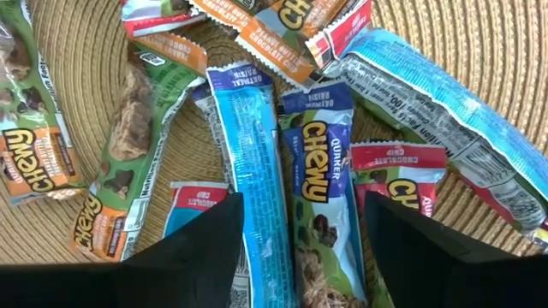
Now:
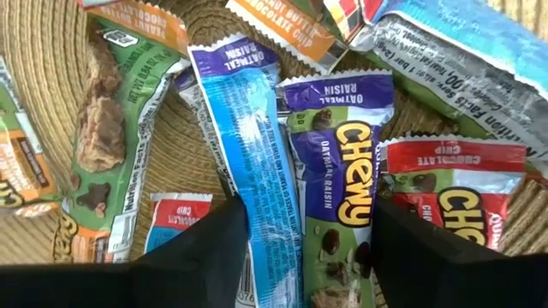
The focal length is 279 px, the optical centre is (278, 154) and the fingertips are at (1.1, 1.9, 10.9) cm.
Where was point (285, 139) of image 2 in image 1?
[274, 139]
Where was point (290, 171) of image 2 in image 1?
[276, 164]
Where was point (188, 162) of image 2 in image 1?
[195, 159]
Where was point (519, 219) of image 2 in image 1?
[445, 202]
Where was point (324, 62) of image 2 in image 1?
[306, 84]
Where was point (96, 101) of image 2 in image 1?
[130, 105]
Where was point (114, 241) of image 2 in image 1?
[129, 222]
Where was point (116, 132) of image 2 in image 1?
[144, 129]
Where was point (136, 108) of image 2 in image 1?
[162, 111]
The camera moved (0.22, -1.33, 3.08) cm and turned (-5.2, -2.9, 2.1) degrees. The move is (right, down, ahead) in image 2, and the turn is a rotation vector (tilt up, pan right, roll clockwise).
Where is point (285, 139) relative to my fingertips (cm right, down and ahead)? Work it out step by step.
In image 1: (274, 139)
Lens distortion: small
With the camera's turn undone = (274, 139) rotated by (5.2, 2.9, -2.1) degrees = (287, 113)
Parallax in y = 113 − 139 = -26 px
Pixels from centre = 113 − 154 = -41 px
Depth = (focal length × move down − pixels from centre × move ahead) / parallax = (279 × (-1.33) − (-41) × 3.08) / (-26) = (-371.07 − (-126.28)) / (-26) = -244.79 / (-26) = 9.4 cm
Right of the camera = (x − centre x) × depth / focal length = (285 − 278) × 9.4 / 279 = 0.2 cm
Down from the camera = (y − centre y) × depth / focal length = (139 − 154) × 9.4 / 279 = -0.5 cm
Offset = (right, down, depth) − fingertips = (0.2, -0.5, 9.4) − (1.1, 1.9, 10.9) = (-0.9, -2.4, -1.5) cm
If I closed now, would that point be between the fingertips? no
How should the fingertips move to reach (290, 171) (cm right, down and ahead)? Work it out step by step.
In image 1: (276, 164)
Lens distortion: small
With the camera's turn undone = (276, 164) rotated by (5.2, 2.9, -2.1) degrees = (290, 138)
Parallax in y = 138 − 171 = -33 px
Pixels from centre = 138 − 154 = -16 px
Depth = (focal length × move down − pixels from centre × move ahead) / parallax = (279 × (-1.33) − (-16) × 3.08) / (-33) = (-371.07 − (-49.28)) / (-33) = -321.79 / (-33) = 9.8 cm
Right of the camera = (x − centre x) × depth / focal length = (290 − 278) × 9.8 / 279 = 0.4 cm
Down from the camera = (y − centre y) × depth / focal length = (171 − 154) × 9.8 / 279 = 0.6 cm
Offset = (right, down, depth) − fingertips = (0.4, 0.6, 9.8) − (1.1, 1.9, 10.9) = (-0.7, -1.3, -1.1) cm
If I closed now, would that point be between the fingertips? maybe
